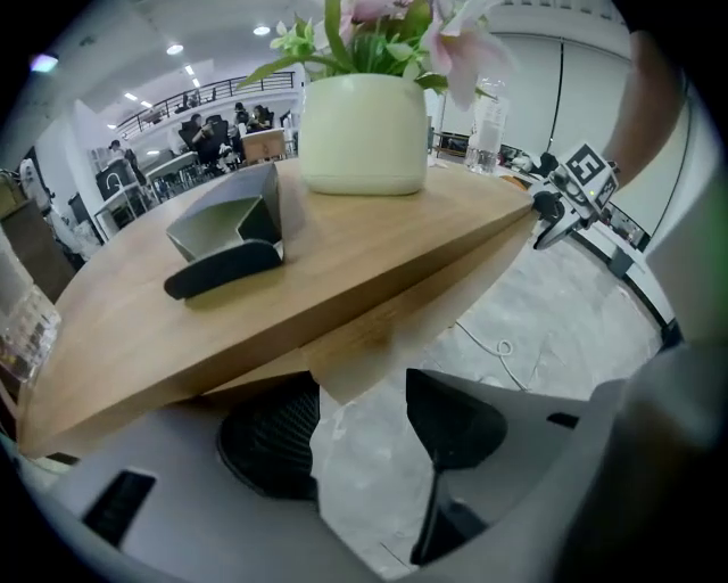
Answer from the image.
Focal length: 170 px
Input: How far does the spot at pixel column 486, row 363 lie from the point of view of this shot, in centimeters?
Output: 48.5cm
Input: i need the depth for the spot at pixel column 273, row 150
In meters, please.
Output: 1.878m
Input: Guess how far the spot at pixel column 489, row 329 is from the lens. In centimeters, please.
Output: 56.3cm
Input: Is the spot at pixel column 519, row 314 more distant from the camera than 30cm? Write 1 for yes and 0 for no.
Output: 1
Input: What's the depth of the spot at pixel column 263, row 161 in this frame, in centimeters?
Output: 191.1cm
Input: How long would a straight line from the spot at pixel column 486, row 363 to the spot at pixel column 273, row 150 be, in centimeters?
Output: 310.6cm
